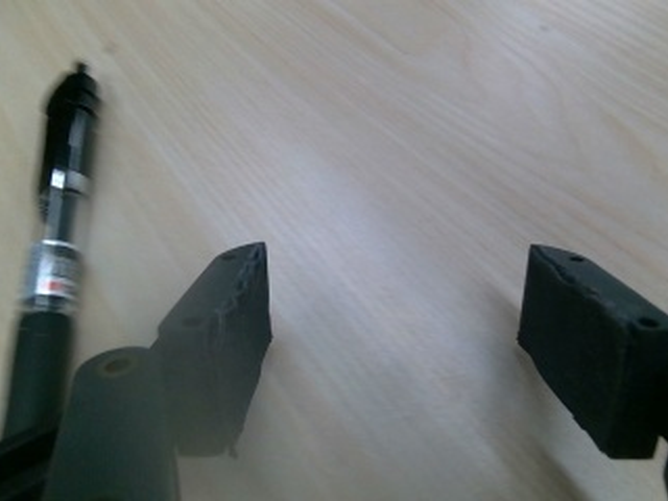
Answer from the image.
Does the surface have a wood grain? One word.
Yes
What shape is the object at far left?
Long and thin
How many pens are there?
One pen
For this image, determine the depth of the pen near [55, 241]. (Unit: millimeters) Answer in JSON.
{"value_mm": 119}
Could you tell me how far apart the pen near [55, 241] and the spot at pixel [293, 399] really are? (Unit: millimeters) Answer in JSON.
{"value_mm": 73}
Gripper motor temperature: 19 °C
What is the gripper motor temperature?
The gripper motor temperature is 19 °C.
